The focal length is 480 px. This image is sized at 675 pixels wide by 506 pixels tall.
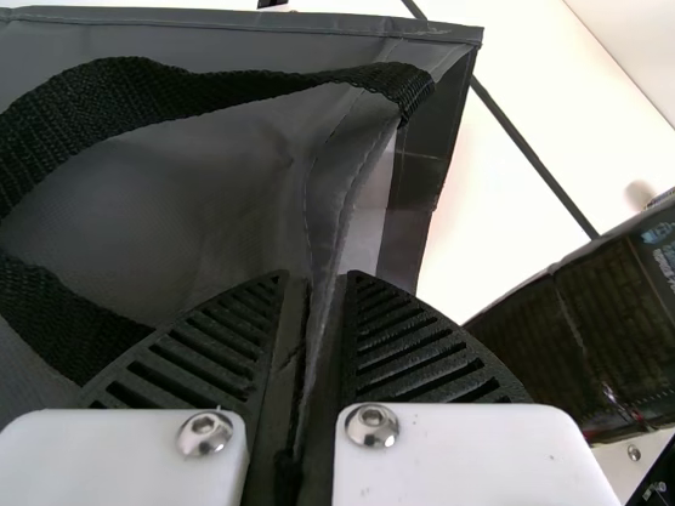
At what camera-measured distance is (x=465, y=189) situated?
0.490 m

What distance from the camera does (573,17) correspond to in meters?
0.713

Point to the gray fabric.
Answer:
(327, 189)

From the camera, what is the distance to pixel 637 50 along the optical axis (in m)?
0.674

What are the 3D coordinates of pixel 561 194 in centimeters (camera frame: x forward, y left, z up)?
(53.6, -25.8, 6.7)

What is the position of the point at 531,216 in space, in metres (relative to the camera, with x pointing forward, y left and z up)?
(0.505, -0.210, 0.039)

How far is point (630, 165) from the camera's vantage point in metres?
0.604

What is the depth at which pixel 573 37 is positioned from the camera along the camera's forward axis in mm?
689

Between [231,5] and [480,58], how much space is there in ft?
1.021

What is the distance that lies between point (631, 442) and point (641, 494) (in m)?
0.043

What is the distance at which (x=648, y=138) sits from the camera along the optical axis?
0.642 meters

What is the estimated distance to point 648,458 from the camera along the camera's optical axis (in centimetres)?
43.1

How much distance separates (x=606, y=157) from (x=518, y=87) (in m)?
0.144

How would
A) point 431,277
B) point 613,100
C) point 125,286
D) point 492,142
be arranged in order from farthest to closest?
point 613,100 > point 492,142 > point 431,277 > point 125,286

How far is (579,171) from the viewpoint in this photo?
0.564 metres

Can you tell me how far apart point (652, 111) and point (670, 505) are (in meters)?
0.532

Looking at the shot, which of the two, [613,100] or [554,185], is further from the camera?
[613,100]
